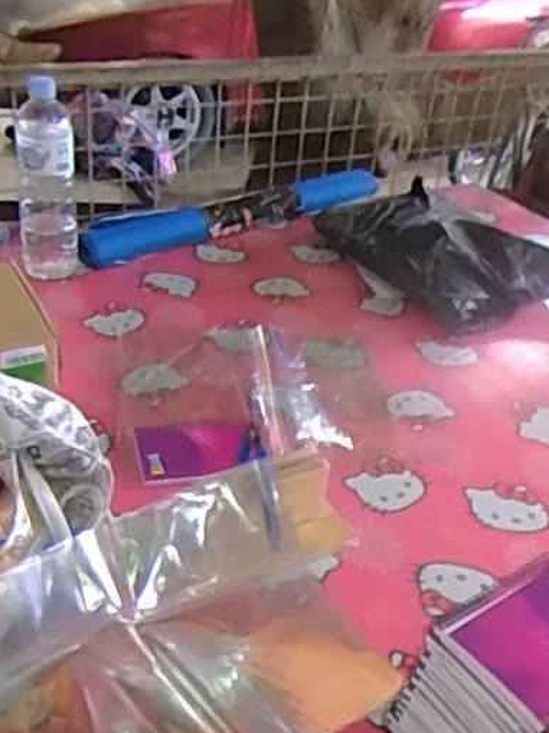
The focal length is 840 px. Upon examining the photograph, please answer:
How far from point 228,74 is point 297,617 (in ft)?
3.011

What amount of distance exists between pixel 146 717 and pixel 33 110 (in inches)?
30.71

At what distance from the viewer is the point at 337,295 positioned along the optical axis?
4.049 feet

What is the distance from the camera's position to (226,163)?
151.2 cm

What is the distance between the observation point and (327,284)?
49.83 inches

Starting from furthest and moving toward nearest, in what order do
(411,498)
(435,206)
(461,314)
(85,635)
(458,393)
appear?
(435,206) > (461,314) > (458,393) > (411,498) > (85,635)

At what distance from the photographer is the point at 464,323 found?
3.791 feet

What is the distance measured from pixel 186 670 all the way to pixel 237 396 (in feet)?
1.183

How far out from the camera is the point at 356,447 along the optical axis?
2.992 feet

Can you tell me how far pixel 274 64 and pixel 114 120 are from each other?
0.410m

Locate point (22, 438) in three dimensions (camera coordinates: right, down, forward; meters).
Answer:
(-0.204, 0.058, 0.672)

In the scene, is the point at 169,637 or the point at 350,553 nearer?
the point at 169,637

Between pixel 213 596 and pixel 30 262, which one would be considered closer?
pixel 213 596

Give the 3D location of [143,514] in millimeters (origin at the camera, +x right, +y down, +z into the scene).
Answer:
(-112, 127, 714)

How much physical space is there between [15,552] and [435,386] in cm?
57.7

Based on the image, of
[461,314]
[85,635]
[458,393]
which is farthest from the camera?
[461,314]

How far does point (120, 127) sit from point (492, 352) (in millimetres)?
877

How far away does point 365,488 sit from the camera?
86.5 centimetres

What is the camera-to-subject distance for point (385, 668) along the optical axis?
2.232ft

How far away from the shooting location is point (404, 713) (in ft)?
1.979

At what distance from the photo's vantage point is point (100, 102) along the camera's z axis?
5.244 ft

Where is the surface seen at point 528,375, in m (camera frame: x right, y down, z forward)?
(0.325, 0.011, 1.093)
